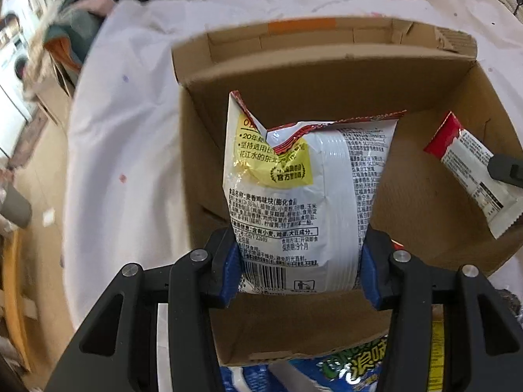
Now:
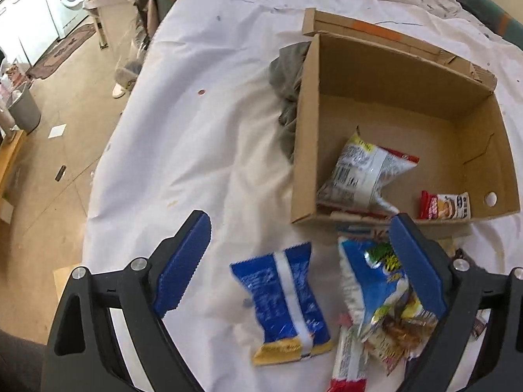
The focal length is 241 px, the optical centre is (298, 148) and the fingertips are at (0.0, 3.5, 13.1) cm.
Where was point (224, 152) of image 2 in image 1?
[159, 244]
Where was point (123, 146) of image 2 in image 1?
[74, 259]
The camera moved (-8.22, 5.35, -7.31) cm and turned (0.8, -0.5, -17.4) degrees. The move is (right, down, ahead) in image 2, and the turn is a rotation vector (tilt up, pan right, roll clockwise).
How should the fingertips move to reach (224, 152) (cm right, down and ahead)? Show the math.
Match in image 1: (159, 244)
Lens distortion: too large to triangulate
Depth ≈ 28.8 cm
Right of the camera ≈ -9.2 cm
Down from the camera ≈ 0.4 cm
From the fingertips = (right, down, depth) - fingertips = (-9.2, 0.4, 28.8) - (0.0, 3.5, 13.1) = (-9.2, -3.1, 15.7) cm
Between the fingers? no
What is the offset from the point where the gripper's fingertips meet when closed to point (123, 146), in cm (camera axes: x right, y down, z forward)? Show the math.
Match in image 1: (74, 259)
Lens distortion: too large to triangulate
Depth ≈ 24.6 cm
Right of the camera ≈ -22.2 cm
Down from the camera ≈ -0.3 cm
From the fingertips = (right, down, depth) - fingertips = (-22.2, -0.3, 24.6) - (0.0, 3.5, 13.1) = (-22.2, -3.8, 11.5) cm
Between the fingers? no
